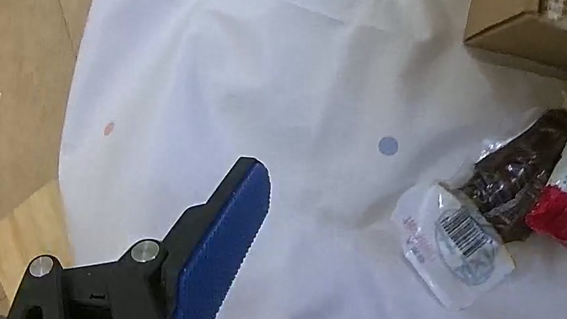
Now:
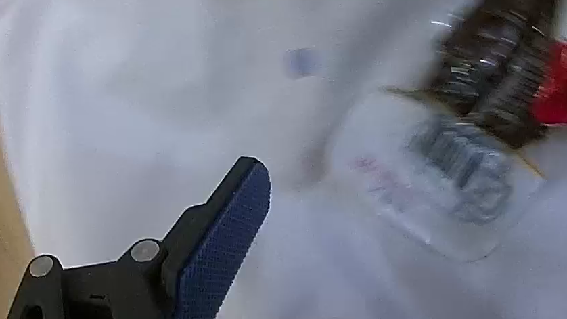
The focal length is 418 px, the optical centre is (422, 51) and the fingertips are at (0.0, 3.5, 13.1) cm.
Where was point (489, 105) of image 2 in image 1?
[498, 211]
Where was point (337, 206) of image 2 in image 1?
[374, 246]
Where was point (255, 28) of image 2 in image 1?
[364, 112]
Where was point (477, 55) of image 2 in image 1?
[499, 180]
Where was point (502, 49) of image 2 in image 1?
[516, 180]
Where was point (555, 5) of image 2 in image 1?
[555, 165]
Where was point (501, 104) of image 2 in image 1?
[505, 213]
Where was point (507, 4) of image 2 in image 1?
[525, 156]
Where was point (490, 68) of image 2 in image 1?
[503, 189]
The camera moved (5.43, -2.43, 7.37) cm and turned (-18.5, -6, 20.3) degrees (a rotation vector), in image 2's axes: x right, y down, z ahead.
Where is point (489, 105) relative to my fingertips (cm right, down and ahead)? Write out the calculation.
In image 1: (498, 211)
Lens distortion: too large to triangulate
Estimated depth ≈ 13.9 cm
Right of the camera = (x - centre x) * depth / focal length = (489 - 422) * 13.9 / 418 = 2.2 cm
Down from the camera = (y - centre y) * depth / focal length = (105 - 51) * 13.9 / 418 = 1.8 cm
Offset = (right, down, depth) - fingertips = (2.2, 1.8, 13.9) - (0.0, 3.5, 13.1) = (2.2, -1.7, 0.8) cm
Would closing now pinch that exact spot? maybe
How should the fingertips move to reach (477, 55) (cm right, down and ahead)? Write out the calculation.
In image 1: (499, 180)
Lens distortion: too large to triangulate
Estimated depth ≈ 13.9 cm
Right of the camera = (x - centre x) * depth / focal length = (477 - 422) * 13.9 / 418 = 1.8 cm
Down from the camera = (y - centre y) * depth / focal length = (55 - 51) * 13.9 / 418 = 0.1 cm
Offset = (right, down, depth) - fingertips = (1.8, 0.1, 13.9) - (0.0, 3.5, 13.1) = (1.8, -3.4, 0.8) cm
Would closing now pinch that exact spot? no
